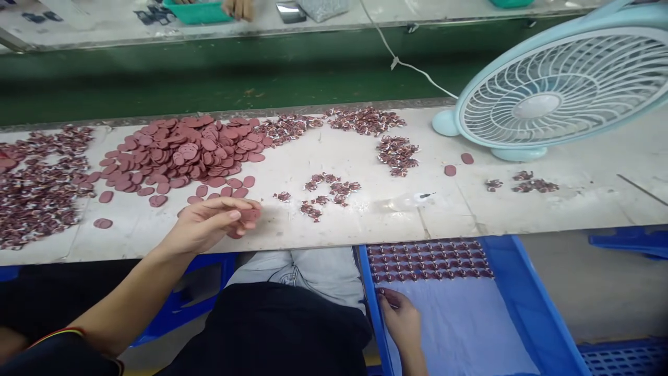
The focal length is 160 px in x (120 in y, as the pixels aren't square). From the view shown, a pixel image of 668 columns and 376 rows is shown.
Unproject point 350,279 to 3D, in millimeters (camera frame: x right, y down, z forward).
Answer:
(49, 264, 372)

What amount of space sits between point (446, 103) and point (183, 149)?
24.21 inches

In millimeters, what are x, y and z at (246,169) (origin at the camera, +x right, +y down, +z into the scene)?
(-185, -66, 364)

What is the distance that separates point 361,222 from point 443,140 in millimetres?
310

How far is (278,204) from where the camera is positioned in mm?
334

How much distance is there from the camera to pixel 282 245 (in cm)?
31.0

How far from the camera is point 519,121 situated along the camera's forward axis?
0.897ft

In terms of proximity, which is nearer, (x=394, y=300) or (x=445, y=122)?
(x=445, y=122)

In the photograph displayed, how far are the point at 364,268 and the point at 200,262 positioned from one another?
0.896m

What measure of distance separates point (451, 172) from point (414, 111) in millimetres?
218

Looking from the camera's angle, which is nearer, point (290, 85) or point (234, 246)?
point (234, 246)

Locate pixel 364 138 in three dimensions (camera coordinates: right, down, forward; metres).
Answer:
(0.081, -0.163, 0.377)

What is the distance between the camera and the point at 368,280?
1.347ft

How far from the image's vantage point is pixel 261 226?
32.3 centimetres

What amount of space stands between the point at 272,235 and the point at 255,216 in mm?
95

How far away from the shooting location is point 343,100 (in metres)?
0.423

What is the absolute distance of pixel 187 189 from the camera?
357mm

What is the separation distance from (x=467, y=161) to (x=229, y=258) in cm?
112.0

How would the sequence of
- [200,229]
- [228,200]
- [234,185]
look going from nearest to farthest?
[200,229]
[228,200]
[234,185]

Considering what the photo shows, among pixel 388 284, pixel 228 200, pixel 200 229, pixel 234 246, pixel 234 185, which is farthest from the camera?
pixel 388 284

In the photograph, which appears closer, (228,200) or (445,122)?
(228,200)

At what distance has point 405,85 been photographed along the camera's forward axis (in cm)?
42.0

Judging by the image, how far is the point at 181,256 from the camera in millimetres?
230
